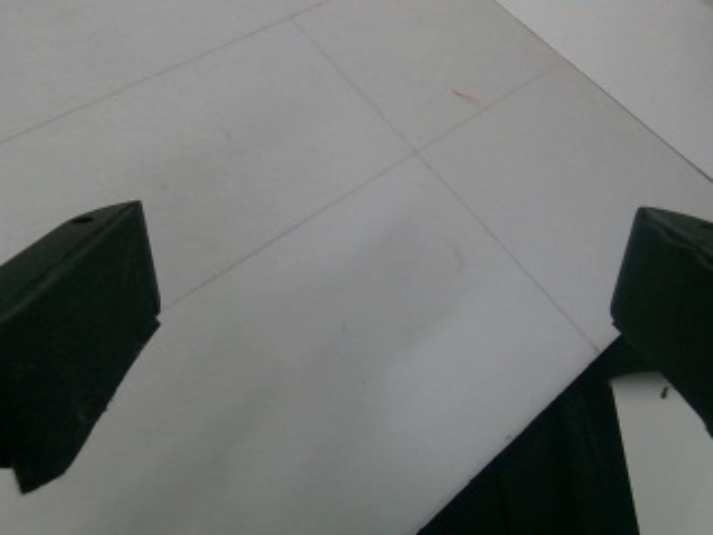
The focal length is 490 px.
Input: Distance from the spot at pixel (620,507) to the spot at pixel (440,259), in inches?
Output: It comes to 4.1 inches.
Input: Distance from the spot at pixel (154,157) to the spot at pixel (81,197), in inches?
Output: It comes to 1.2 inches.
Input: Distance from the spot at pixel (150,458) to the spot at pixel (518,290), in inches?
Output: It comes to 5.6 inches.
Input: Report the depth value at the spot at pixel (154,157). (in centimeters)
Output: About 18.9 centimeters.
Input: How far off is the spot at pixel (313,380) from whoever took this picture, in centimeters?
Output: Approximately 16.3 centimeters.
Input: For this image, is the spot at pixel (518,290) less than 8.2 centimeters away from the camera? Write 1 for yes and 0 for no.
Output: 0
